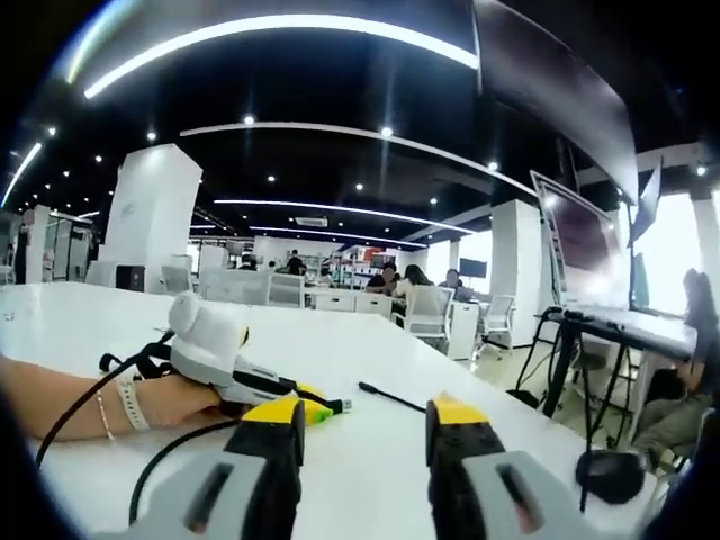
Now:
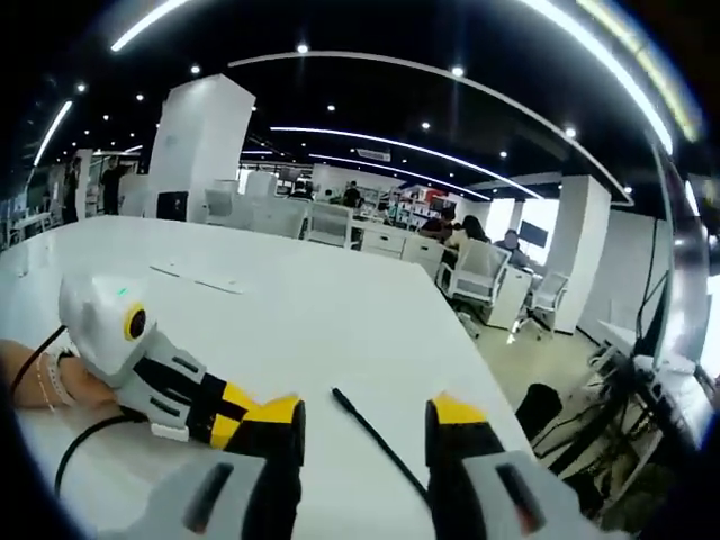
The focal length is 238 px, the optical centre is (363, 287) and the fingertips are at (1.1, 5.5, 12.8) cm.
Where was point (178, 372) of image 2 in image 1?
[260, 377]
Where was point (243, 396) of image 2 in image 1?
[310, 389]
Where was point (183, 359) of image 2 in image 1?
[259, 369]
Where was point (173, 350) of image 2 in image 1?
[249, 364]
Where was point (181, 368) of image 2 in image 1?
[261, 374]
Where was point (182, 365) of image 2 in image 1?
[261, 372]
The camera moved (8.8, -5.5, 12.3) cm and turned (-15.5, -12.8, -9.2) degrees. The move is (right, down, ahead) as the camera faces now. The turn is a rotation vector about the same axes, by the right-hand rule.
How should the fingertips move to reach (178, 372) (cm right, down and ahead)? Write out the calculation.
Same point in image 1: (260, 377)
Lens distortion: too large to triangulate
Depth ≈ 14.2 cm
Right of the camera ≈ -15.2 cm
Down from the camera ≈ 7.1 cm
Offset = (right, down, depth) - fingertips = (-15.2, 7.1, 14.2) - (1.1, 5.5, 12.8) = (-16.3, 1.6, 1.4) cm
If I closed now, would that point be between the fingertips? no
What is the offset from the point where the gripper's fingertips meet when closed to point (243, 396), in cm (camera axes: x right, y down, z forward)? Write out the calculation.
Same point in image 1: (310, 389)
Lens distortion: too large to triangulate
Depth ≈ 16.9 cm
Right of the camera ≈ -10.2 cm
Down from the camera ≈ 9.3 cm
Offset = (right, down, depth) - fingertips = (-10.2, 9.3, 16.9) - (1.1, 5.5, 12.8) = (-11.3, 3.8, 4.1) cm
If I closed now, would that point be between the fingertips? no
